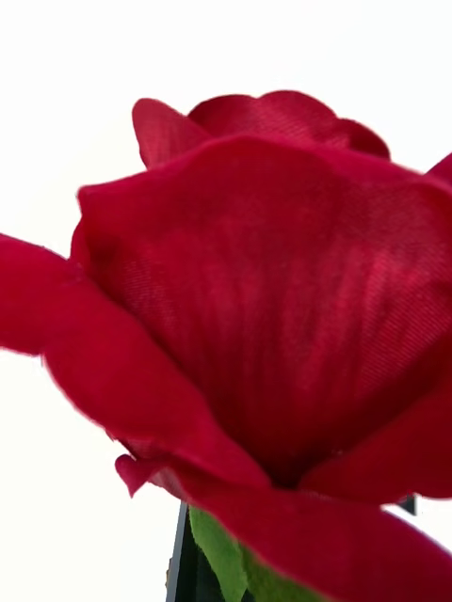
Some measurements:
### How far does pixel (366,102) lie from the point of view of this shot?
272 millimetres

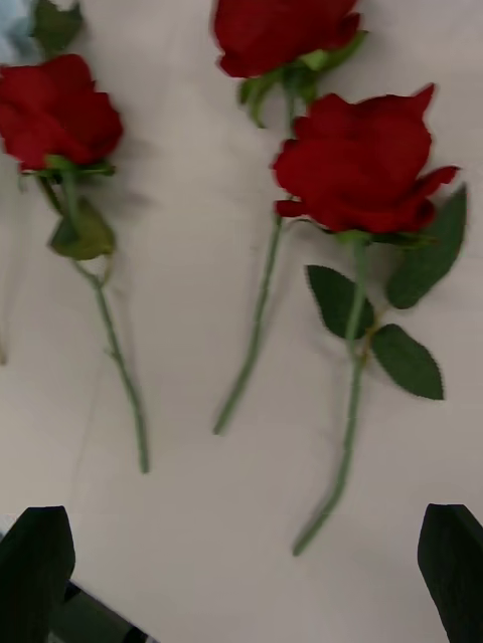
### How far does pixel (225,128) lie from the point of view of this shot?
261 millimetres

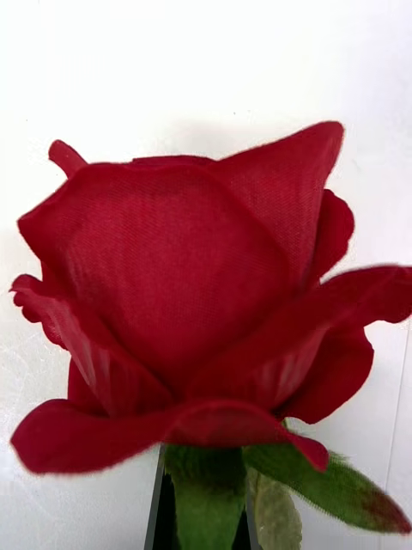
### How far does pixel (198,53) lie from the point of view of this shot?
121 millimetres

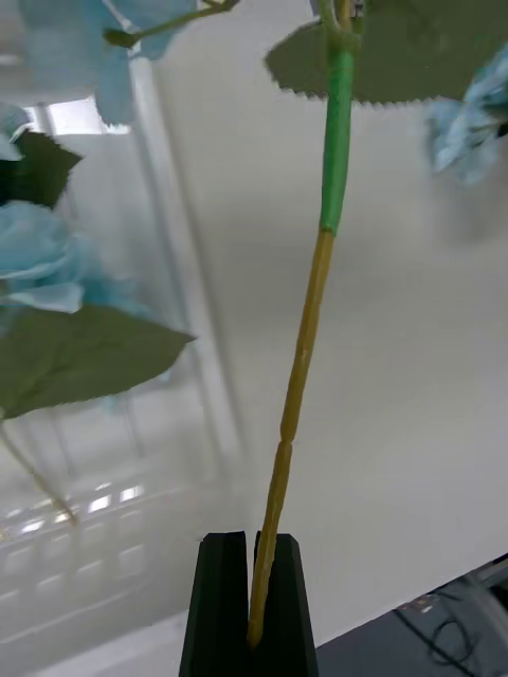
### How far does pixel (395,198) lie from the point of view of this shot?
354 millimetres

